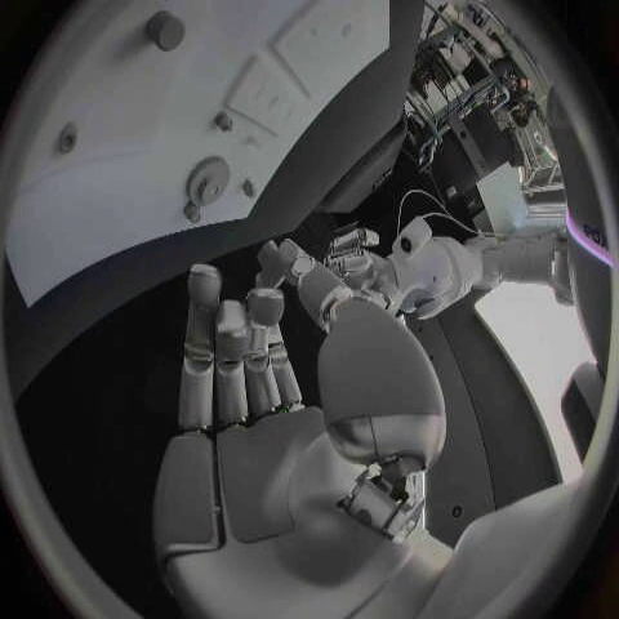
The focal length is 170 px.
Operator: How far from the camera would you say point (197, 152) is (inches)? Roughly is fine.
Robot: roughly 5 inches
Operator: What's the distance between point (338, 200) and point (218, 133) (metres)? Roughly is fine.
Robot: roughly 0.94 metres
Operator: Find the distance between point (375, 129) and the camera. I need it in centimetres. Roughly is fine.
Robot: roughly 41 centimetres
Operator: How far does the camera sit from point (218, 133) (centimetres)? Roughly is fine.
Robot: roughly 14 centimetres
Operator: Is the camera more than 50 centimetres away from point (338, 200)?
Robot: yes
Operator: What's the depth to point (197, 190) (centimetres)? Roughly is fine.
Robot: roughly 17 centimetres
